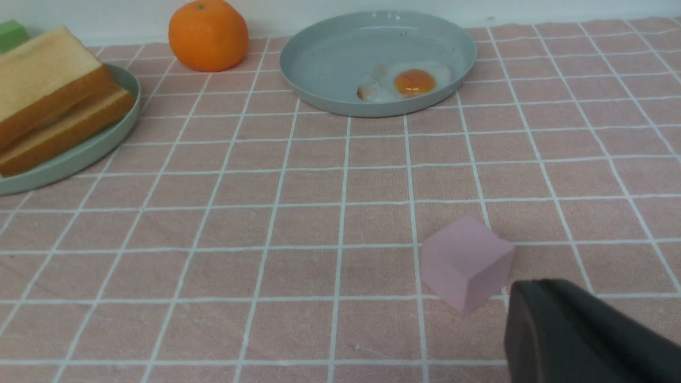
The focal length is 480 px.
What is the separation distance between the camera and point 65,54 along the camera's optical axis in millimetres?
405

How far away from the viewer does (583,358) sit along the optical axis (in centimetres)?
8.4

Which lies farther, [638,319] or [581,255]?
[581,255]

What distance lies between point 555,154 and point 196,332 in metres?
0.27

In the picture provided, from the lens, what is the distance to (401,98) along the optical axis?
1.365ft

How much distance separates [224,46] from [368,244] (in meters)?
0.28

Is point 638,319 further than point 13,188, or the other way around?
point 13,188

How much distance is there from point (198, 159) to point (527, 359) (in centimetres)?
34.2

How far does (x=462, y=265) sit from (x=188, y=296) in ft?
0.53

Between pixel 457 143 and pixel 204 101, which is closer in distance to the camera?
pixel 457 143

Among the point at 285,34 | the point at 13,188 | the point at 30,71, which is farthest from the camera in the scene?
the point at 285,34

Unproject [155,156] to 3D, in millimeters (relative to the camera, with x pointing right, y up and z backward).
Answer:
(-159, 36, -393)

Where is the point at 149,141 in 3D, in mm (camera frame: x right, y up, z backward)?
(-170, 49, -408)

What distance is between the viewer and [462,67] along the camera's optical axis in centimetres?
45.0

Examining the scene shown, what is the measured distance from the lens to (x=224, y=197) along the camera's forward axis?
350mm

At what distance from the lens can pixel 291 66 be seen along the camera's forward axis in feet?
1.55

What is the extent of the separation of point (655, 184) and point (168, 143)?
0.37 meters

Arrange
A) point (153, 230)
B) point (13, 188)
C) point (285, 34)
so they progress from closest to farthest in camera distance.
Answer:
point (153, 230)
point (13, 188)
point (285, 34)

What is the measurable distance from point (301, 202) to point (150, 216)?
0.11 m

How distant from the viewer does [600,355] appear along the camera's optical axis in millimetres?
84

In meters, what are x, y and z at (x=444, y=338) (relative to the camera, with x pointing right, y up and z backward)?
(0.049, -0.072, -0.252)

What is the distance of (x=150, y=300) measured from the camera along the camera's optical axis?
0.940ft

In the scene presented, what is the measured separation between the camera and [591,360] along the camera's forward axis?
8.3 centimetres
